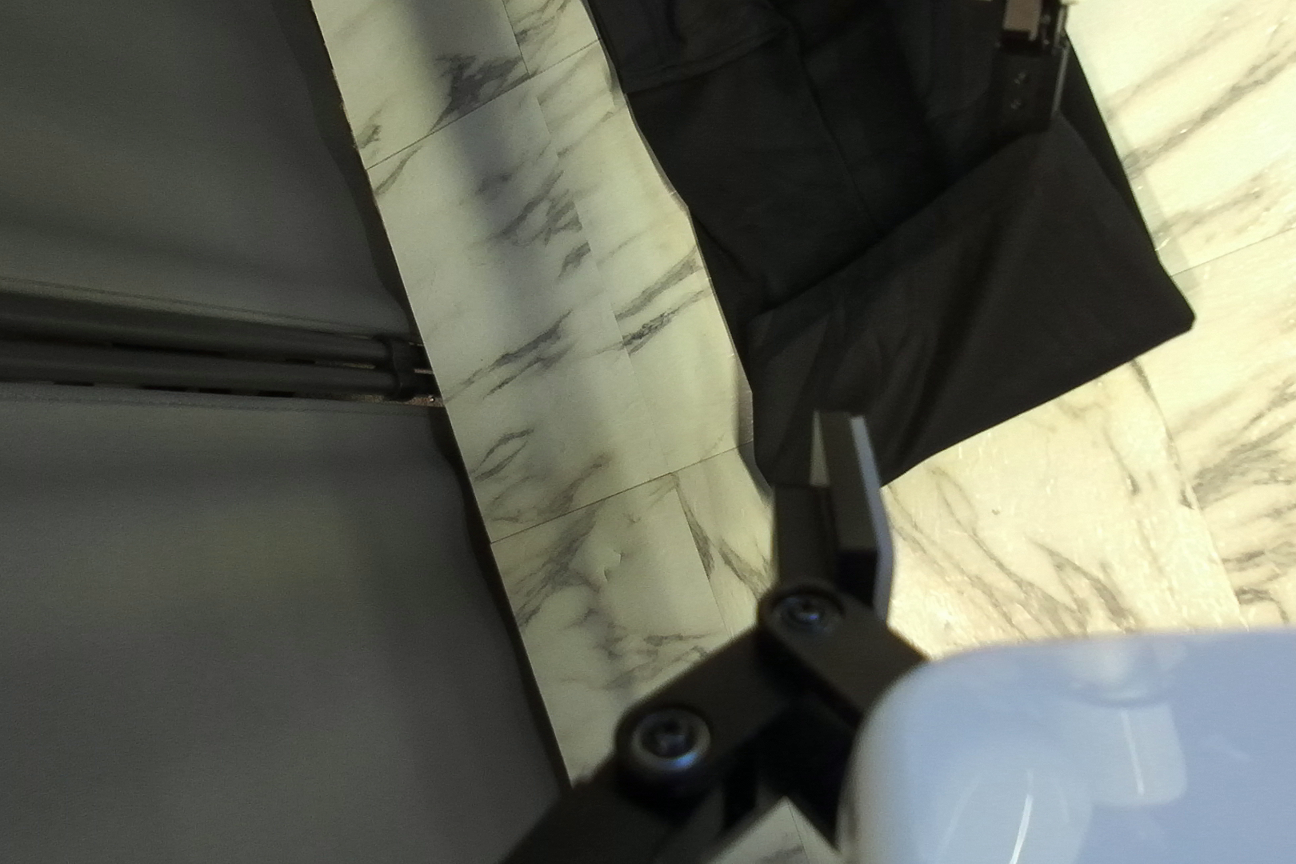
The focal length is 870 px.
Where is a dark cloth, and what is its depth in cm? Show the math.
Location: (943, 283)
Endpoints: (703, 253), (1096, 108)
Size in the image = √((1096 - 703)² + (253 - 108)²) = 419 px
Real size ≈ 25.7 cm
Depth = focal length × real size / size in the image = 870 × 25.7 / 419 = 53.4 cm
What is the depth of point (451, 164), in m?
0.654
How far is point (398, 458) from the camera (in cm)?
62.8
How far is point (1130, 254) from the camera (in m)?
0.502
